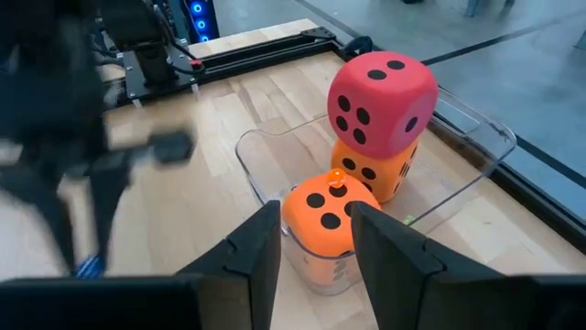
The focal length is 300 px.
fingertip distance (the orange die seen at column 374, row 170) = 8.8 in
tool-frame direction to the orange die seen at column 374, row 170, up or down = down
